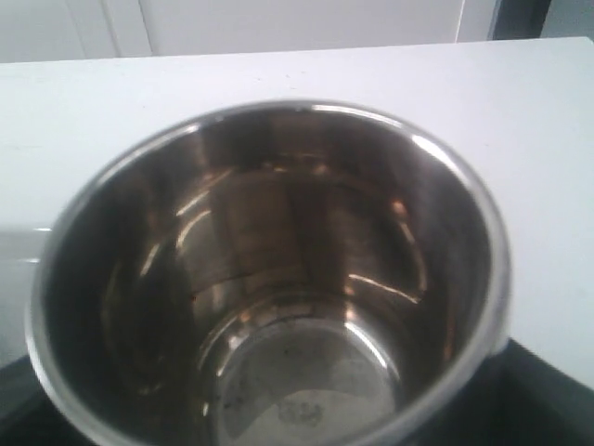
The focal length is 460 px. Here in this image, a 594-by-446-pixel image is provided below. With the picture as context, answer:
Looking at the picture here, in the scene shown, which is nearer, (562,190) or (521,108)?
(562,190)

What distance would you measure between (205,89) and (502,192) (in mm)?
228

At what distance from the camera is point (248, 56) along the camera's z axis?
0.398 m

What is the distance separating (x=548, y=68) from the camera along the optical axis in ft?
1.128

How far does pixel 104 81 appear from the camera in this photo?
1.240 ft

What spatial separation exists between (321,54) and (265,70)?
2.07 inches

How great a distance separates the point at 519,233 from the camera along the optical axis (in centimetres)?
21.9

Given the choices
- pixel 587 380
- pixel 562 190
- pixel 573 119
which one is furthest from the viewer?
pixel 573 119

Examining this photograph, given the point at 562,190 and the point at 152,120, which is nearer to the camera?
the point at 562,190

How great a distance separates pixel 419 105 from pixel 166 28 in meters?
0.596

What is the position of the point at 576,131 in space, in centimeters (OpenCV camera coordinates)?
(17.0, -4.3, 27.9)

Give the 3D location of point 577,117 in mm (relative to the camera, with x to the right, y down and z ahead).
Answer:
(178, -54, 292)

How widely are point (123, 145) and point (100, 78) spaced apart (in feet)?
0.371

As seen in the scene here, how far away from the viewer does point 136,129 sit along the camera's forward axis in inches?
12.48

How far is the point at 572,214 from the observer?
0.745 ft

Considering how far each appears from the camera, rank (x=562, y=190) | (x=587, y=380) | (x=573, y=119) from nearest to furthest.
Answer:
1. (x=587, y=380)
2. (x=562, y=190)
3. (x=573, y=119)

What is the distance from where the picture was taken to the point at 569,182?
0.803 feet

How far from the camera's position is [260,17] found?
2.470 ft

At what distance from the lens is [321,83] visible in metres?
0.352

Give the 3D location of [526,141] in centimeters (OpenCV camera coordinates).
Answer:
(13.8, -3.6, 27.6)

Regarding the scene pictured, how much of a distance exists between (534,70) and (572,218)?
0.541 ft

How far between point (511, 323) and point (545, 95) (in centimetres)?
19.8

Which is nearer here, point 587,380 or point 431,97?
point 587,380
